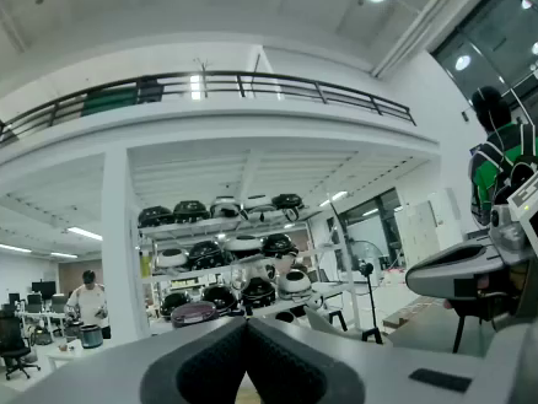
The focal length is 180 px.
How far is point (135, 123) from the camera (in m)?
1.547
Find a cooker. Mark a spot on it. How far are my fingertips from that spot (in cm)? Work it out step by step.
Where the fingertips would meet: pixel (255, 312), depth ≈ 11.0 cm
Cooker: pixel (193, 312), depth ≈ 88.9 cm
Forward = object depth − fingertip depth = 88.9 − 11.0 = 77.9 cm
Right of the fingertips ≈ -26.1 cm
Down from the fingertips ≈ 38.7 cm
Distance = √(forward² + right² + down²) = √(77.9² + (-26.1)² + 38.7²) = 90.8 cm
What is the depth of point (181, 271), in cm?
148.7
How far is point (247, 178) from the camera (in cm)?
290.2
